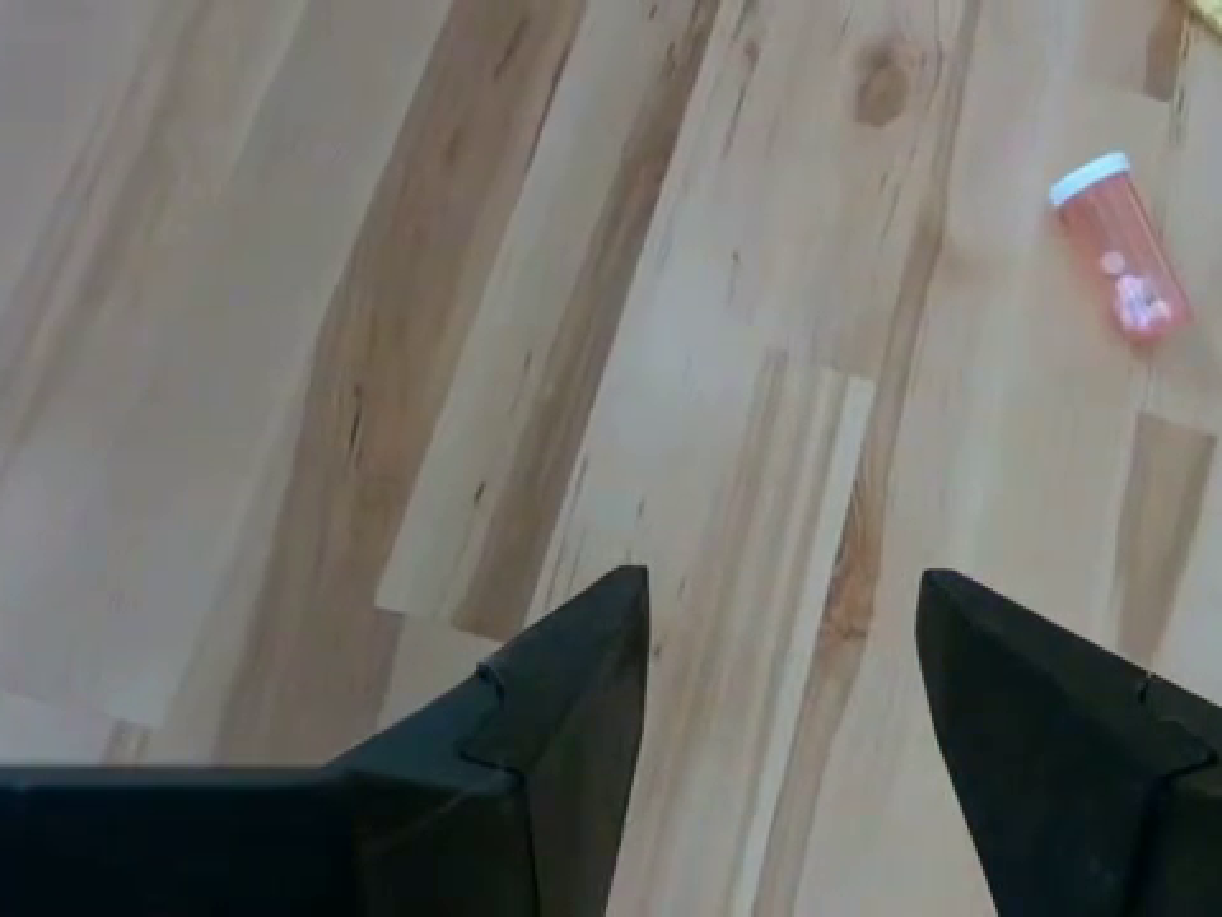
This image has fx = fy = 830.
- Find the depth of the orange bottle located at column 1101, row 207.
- Approximately 30.7 centimetres
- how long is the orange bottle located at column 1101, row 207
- Approximately 7.0 centimetres
